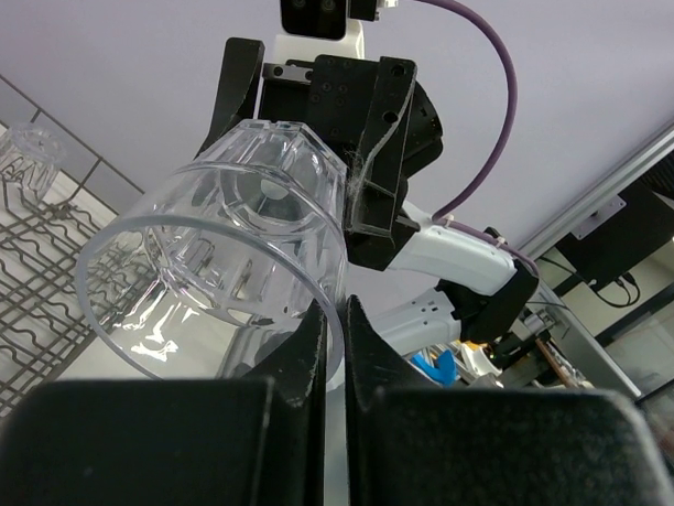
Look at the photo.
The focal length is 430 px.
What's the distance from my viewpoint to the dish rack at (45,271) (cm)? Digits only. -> 53.0
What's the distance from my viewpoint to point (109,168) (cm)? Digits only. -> 76.5
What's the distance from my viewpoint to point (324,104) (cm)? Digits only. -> 24.9
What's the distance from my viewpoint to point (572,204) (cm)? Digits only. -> 78.6
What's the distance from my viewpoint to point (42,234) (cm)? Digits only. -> 56.9
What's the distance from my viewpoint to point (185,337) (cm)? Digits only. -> 15.9
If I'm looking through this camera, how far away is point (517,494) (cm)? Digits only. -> 2.9
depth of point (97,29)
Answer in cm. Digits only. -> 67.6
